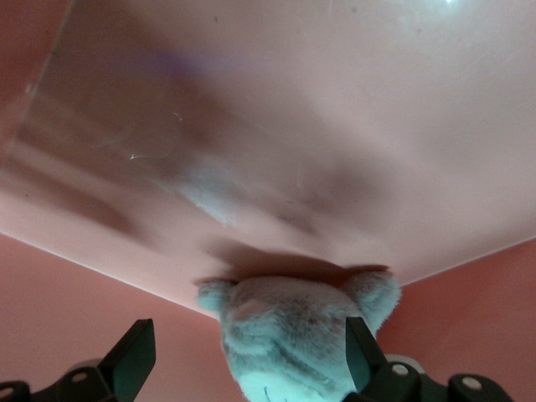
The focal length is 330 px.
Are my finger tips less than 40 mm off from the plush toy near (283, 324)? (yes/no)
Yes
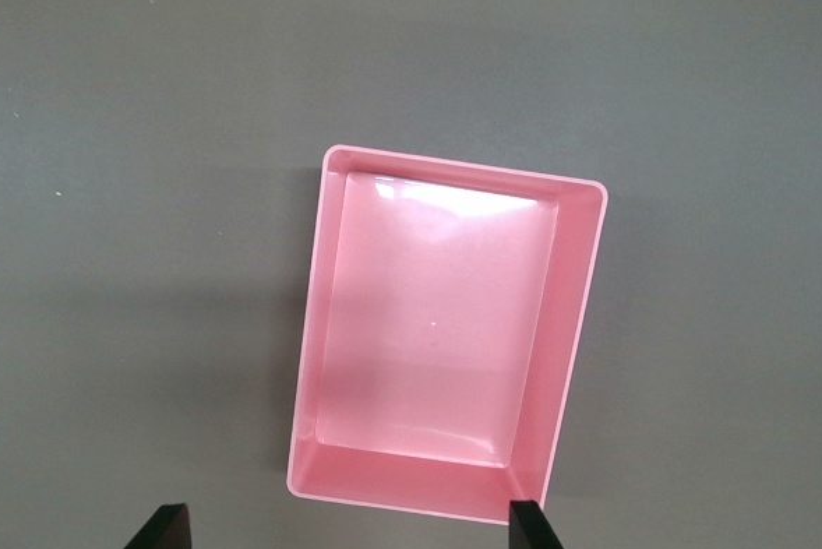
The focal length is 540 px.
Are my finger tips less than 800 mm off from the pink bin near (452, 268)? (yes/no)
Yes
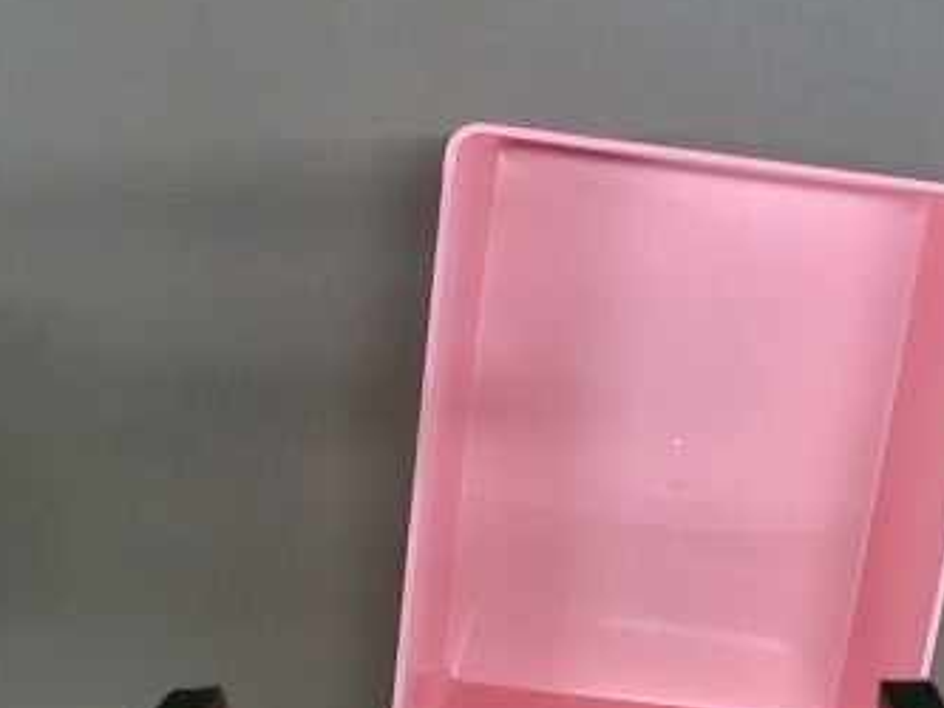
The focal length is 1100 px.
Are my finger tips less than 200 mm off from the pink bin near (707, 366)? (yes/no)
No
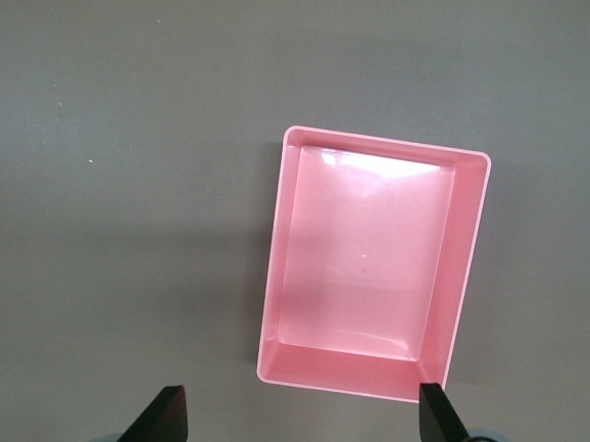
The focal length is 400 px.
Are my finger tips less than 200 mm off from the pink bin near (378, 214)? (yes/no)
No
